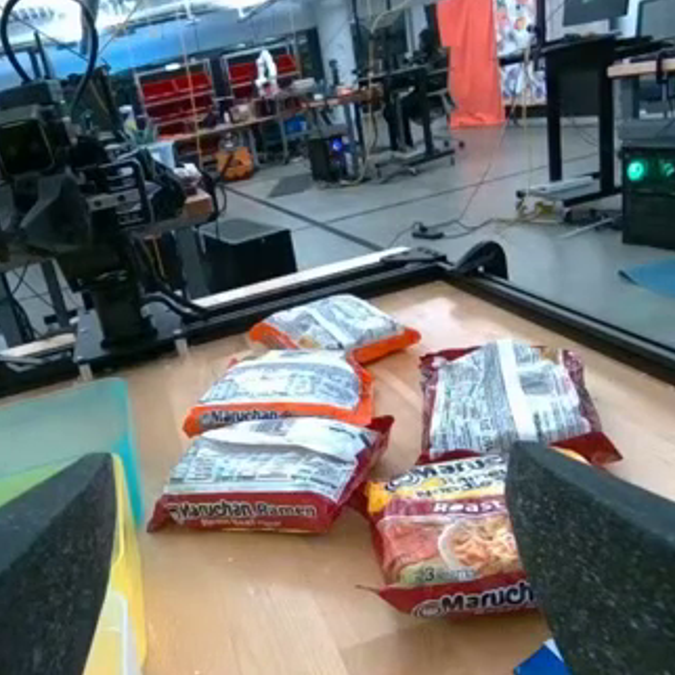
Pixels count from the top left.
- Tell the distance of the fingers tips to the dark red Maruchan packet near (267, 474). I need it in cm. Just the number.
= 29.5
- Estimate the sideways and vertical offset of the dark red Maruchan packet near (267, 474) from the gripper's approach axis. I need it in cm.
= right by 0.3, down by 14.3
